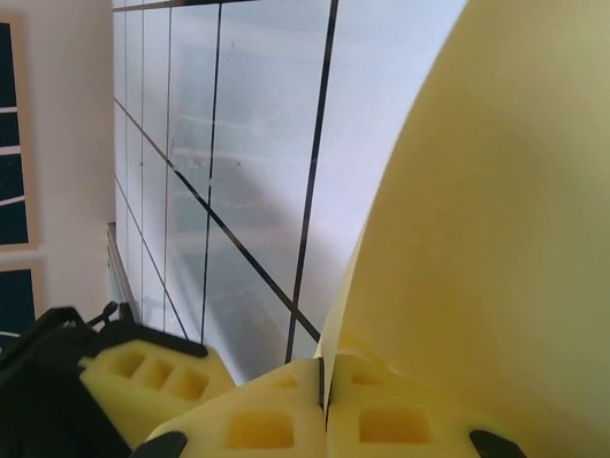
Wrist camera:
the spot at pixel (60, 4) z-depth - 58.7cm.
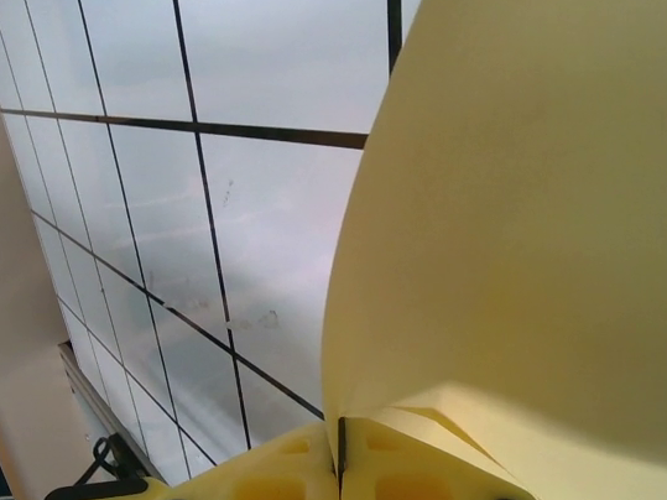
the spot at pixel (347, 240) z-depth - 13.7cm.
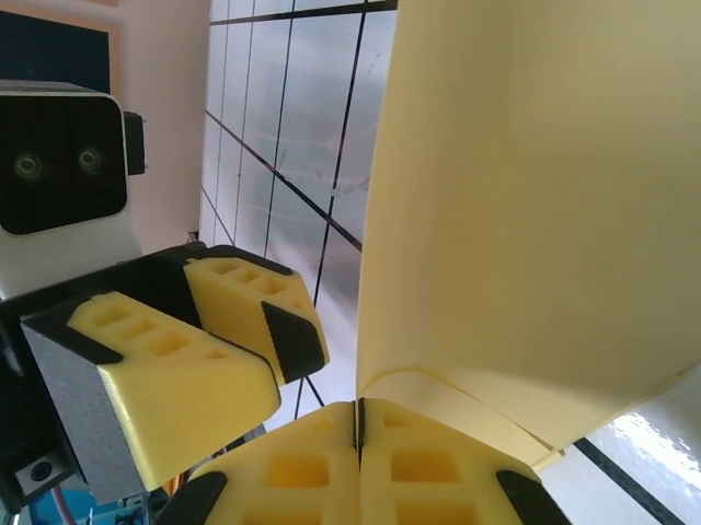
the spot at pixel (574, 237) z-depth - 10.6cm.
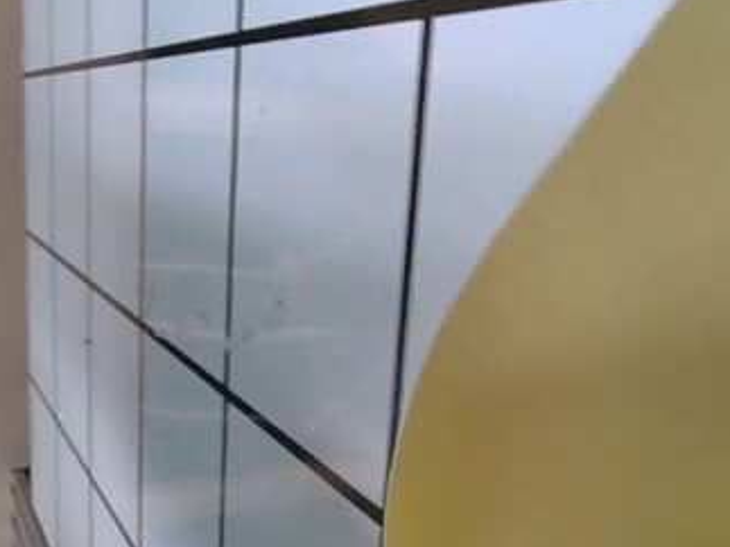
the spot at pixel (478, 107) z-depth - 15.3cm.
